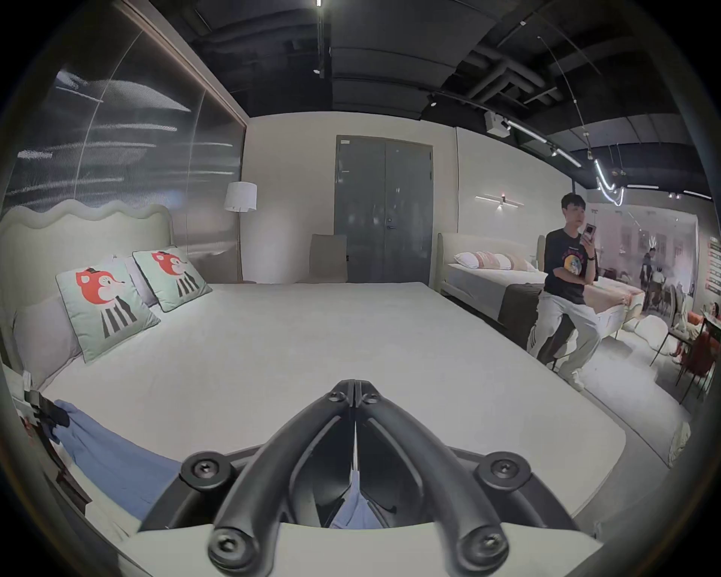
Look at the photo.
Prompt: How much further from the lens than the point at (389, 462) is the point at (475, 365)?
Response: ~0.44 m

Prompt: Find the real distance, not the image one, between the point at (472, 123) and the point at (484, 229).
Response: ~1.93 m

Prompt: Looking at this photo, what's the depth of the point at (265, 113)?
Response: ~2.29 m

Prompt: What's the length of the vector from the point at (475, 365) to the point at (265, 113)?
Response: ~3.80 m

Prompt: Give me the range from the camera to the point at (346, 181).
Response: ~2.71 m

